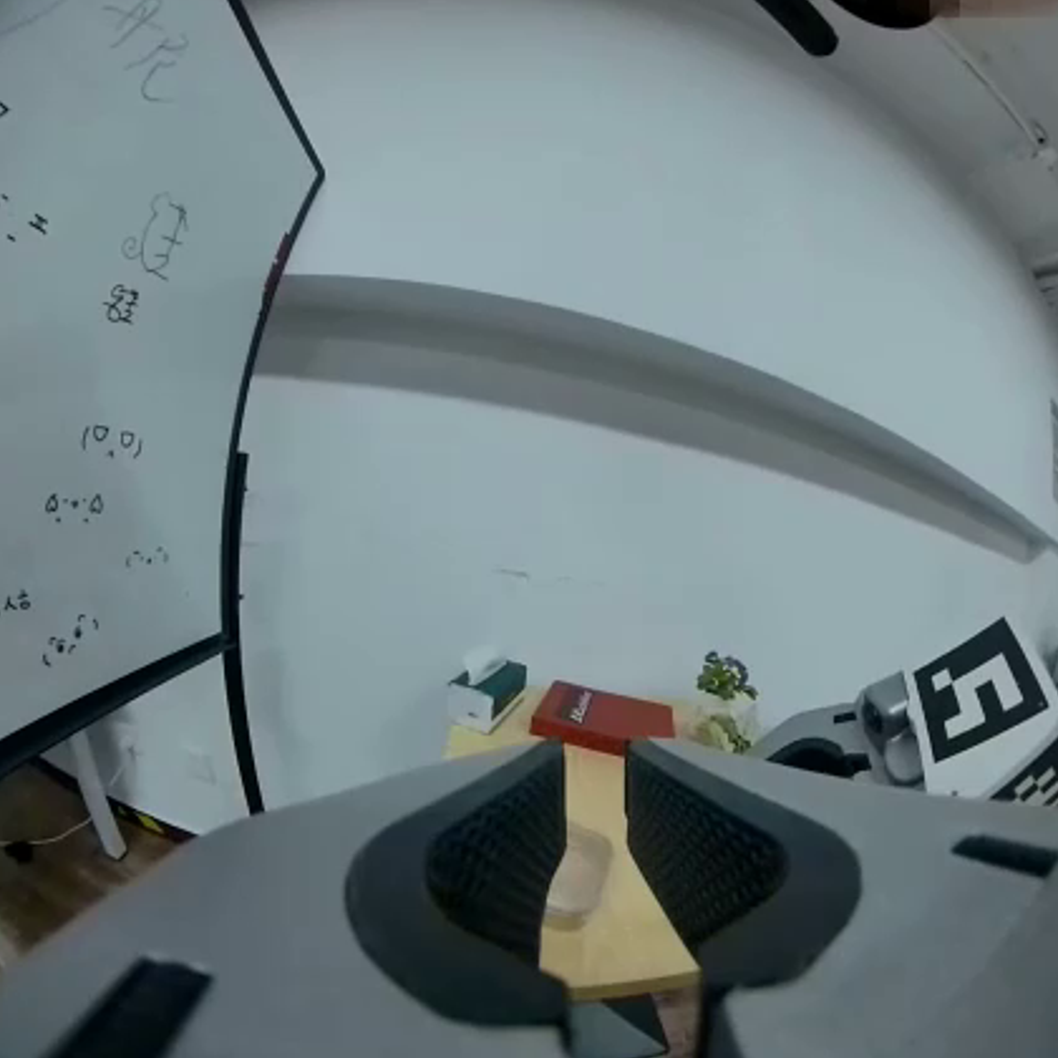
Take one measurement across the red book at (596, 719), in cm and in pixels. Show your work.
Actual span ≈ 24.3 cm
Edge pixels: (539, 707), (674, 737)
Apparent span = √((674 − 539)² + (737 − 707)²) = 138 px
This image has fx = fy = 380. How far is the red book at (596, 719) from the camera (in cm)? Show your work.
Distance = focal length × actual span / apparent span = 380 × 24.3 / 138 = 66.9 cm
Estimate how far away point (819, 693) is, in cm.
101.2
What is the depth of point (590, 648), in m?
0.83
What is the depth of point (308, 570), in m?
0.68
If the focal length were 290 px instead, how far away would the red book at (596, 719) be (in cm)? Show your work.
Distance = focal length × actual span / apparent span = 290 × 24.3 / 138 = 51.1 cm
